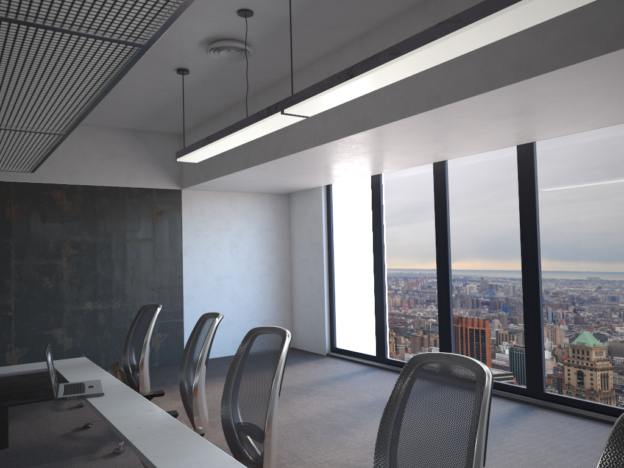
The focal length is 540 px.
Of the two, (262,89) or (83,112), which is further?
(262,89)

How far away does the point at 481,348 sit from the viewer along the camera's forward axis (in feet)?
19.3

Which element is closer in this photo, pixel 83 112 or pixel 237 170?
pixel 83 112

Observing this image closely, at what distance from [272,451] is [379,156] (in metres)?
3.85

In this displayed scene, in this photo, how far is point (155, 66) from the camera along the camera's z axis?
16.9 feet

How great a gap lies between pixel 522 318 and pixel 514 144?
5.75 feet

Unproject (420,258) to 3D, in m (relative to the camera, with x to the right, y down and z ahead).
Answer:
(1.34, 0.30, 6.66)

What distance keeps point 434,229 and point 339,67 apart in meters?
2.52

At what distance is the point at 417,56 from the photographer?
2.56 metres

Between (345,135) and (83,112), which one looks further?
(345,135)

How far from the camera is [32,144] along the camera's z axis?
3.63 m

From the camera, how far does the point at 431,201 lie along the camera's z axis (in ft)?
21.4

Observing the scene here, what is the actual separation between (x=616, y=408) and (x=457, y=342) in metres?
1.81

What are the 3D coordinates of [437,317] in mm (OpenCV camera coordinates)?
(1490, 997, 6431)

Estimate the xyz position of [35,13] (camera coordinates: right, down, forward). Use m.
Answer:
(-0.88, -0.70, 1.72)

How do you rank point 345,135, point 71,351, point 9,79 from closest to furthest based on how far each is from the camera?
point 9,79, point 345,135, point 71,351

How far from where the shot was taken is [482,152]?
19.3ft

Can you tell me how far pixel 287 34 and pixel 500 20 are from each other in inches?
103

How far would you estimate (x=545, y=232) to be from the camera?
5.26m

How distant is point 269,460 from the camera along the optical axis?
2429 mm

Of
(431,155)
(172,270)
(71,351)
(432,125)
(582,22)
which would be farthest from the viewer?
(172,270)

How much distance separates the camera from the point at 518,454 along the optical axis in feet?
13.2

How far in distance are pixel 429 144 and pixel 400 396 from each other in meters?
3.59
